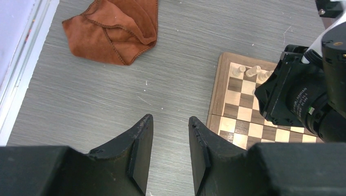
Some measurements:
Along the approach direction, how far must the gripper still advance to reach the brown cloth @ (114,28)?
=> 25.6 centimeters
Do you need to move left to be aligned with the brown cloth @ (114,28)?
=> Yes
